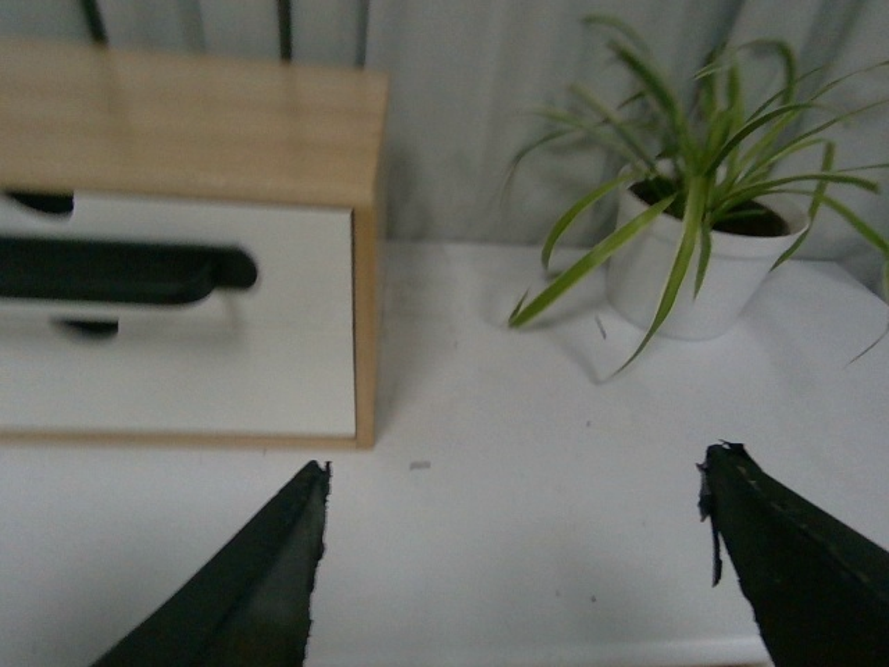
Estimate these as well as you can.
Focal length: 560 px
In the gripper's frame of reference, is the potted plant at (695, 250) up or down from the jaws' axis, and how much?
It's 9.9 centimetres down.
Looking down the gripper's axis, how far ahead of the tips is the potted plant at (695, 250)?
Still 36.9 centimetres.
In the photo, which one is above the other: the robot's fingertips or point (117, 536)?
The robot's fingertips appear above point (117, 536) in the photo.
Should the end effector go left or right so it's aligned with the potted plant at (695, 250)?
My answer: right.
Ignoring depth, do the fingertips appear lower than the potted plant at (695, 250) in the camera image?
Yes.
